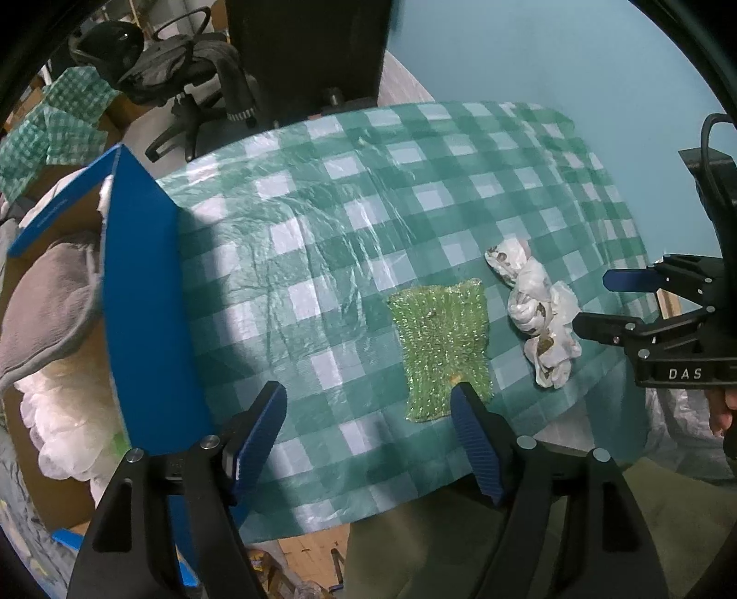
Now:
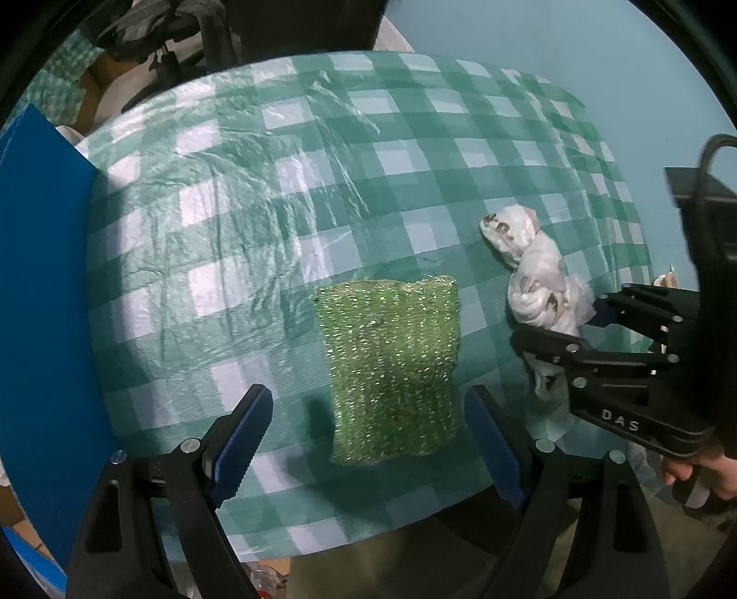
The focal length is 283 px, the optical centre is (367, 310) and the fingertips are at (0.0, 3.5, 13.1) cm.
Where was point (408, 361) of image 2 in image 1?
[455, 339]
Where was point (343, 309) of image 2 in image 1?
[408, 307]
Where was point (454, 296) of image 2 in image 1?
[482, 292]
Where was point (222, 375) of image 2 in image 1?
[320, 362]
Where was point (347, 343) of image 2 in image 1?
[413, 330]
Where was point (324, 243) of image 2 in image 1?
[388, 263]
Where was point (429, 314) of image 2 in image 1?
[466, 305]
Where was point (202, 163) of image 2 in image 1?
[285, 206]
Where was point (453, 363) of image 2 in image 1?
[486, 339]
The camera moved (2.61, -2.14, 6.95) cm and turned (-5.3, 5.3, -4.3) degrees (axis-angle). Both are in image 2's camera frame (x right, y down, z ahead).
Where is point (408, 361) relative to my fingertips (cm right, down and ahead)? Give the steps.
Same point in image 1: (455, 339)
Lens distortion: small
With the camera's turn undone = (455, 339) rotated by (5.3, -5.3, 4.3) degrees = (425, 318)
Shift in y = 318 − 361 = -43 px
Pixels from centre = 318 − 310 = 8 px
Depth = (focal length × move down − pixels from centre × move ahead) / shift = (283 × (-2.14) − 8 × 6.95) / (-43) = (-605.62 − 55.6) / (-43) = -661.22 / (-43) = 15.4 cm
Right of the camera = (x − centre x) × depth / focal length = (408 − 367) × 15.4 / 283 = 2.2 cm
Down from the camera = (y − centre y) × depth / focal length = (361 − 310) × 15.4 / 283 = 2.8 cm
From the fingertips = (right, down, depth) − fingertips = (2.2, 2.8, 15.4) − (0.0, 3.5, 13.1) = (2.2, -0.7, 2.3) cm
Would closing now pinch that exact spot? no
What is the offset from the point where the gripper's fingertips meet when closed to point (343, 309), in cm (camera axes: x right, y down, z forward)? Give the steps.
Same point in image 1: (408, 307)
Lens distortion: small
With the camera's turn undone = (408, 307) rotated by (5.3, -5.3, 4.3) degrees = (383, 283)
Shift in x = 383 − 343 = 40 px
Pixels from centre = 383 − 367 = 16 px
Depth = (focal length × move right − pixels from centre × move ahead) / shift = (283 × 2.61 − 16 × 6.95) / 40 = (738.63 − 111.2) / 40 = 627.43 / 40 = 15.7 cm
Right of the camera = (x − centre x) × depth / focal length = (343 − 367) × 15.7 / 283 = -1.3 cm
Down from the camera = (y − centre y) × depth / focal length = (309 − 310) × 15.7 / 283 = -0.1 cm
From the fingertips = (right, down, depth) − fingertips = (-1.3, -0.1, 15.7) − (0.0, 3.5, 13.1) = (-1.3, -3.6, 2.6) cm
Would closing now pinch that exact spot? no
